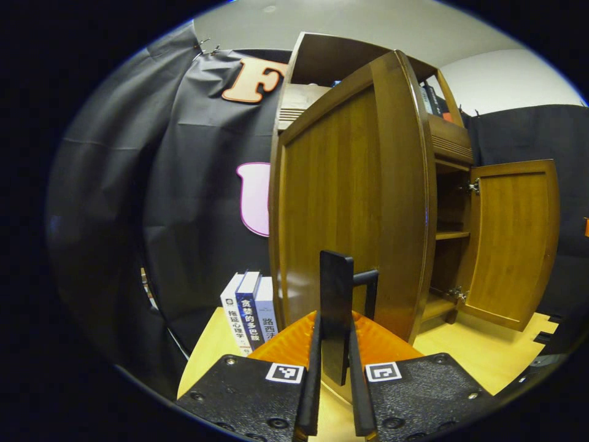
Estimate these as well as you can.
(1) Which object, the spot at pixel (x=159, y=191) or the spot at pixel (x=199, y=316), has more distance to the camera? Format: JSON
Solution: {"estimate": "spot at pixel (x=199, y=316)"}
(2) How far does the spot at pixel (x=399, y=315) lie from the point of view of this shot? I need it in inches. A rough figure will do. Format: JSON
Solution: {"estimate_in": 4}
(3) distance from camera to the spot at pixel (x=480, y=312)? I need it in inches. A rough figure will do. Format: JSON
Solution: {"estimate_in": 12}
